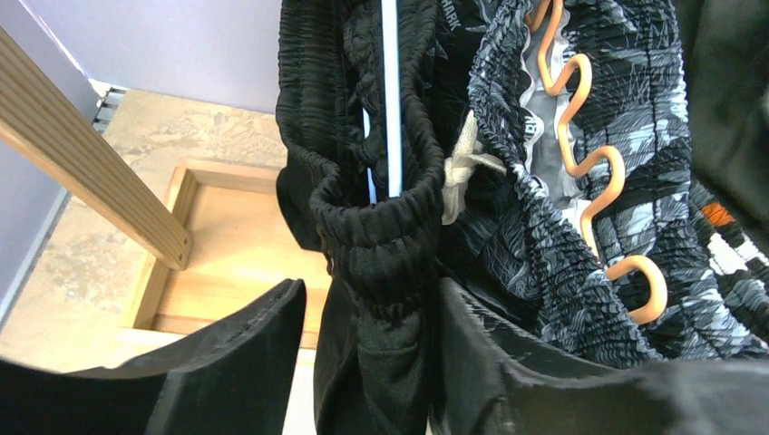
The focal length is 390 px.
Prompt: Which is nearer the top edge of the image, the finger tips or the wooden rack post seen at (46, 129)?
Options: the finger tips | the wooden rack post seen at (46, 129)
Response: the wooden rack post seen at (46, 129)

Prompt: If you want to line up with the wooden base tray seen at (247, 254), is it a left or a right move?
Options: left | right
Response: left

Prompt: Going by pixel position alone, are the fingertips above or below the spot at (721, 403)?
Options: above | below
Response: above

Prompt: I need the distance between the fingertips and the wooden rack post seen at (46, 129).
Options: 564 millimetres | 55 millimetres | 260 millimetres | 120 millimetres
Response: 260 millimetres

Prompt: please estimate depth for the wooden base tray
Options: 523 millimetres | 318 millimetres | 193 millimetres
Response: 523 millimetres

